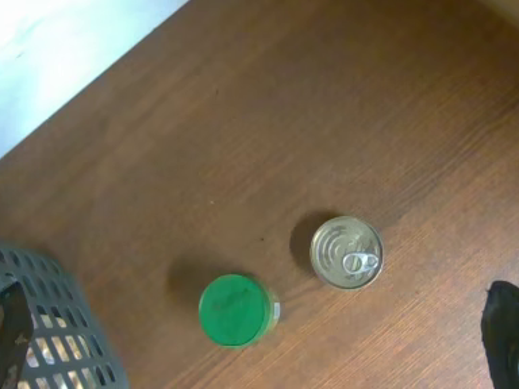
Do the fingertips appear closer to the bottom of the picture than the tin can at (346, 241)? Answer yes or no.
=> Yes
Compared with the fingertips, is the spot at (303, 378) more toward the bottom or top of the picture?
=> Bottom
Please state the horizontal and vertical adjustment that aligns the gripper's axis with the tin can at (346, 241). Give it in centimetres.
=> 8.9 centimetres to the right, then 21.3 centimetres down
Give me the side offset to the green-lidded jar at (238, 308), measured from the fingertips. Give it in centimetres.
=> 2.2 centimetres to the left
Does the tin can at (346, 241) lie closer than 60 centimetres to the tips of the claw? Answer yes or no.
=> Yes
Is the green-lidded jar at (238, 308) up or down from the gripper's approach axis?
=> Down
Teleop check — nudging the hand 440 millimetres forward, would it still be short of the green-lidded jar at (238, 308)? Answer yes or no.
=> No
